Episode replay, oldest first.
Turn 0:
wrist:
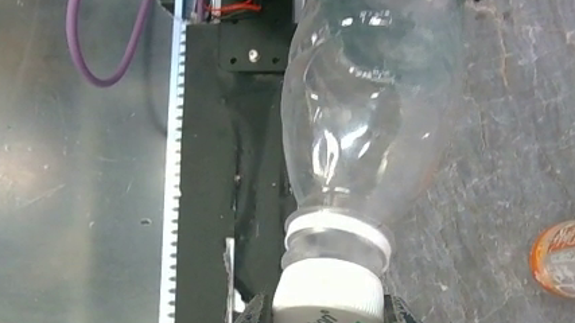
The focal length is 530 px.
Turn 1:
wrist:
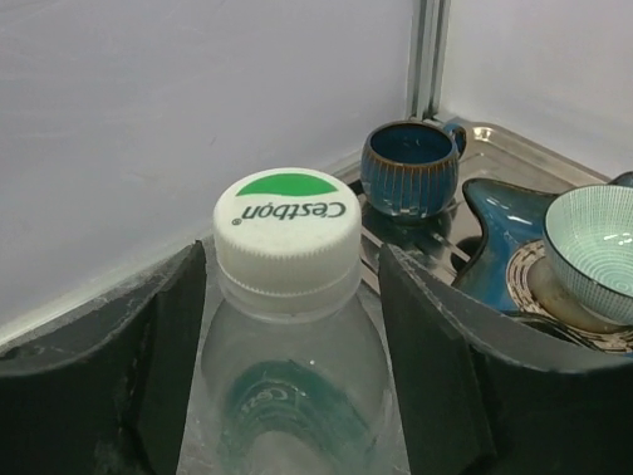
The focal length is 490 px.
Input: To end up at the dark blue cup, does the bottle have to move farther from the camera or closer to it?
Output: farther
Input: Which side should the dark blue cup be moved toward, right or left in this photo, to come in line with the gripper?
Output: left
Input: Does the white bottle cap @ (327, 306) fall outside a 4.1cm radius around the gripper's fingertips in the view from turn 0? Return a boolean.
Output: False
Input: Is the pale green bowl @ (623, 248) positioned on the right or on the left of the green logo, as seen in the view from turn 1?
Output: right
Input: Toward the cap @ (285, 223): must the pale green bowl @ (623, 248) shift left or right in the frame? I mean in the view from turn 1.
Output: left
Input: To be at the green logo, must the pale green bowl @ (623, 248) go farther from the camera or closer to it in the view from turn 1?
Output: closer
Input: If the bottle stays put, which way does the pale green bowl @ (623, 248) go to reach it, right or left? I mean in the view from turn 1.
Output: left
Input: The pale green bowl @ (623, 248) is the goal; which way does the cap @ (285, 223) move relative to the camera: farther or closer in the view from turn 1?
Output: farther
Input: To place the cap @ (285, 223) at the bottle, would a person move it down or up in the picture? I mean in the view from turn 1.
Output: down
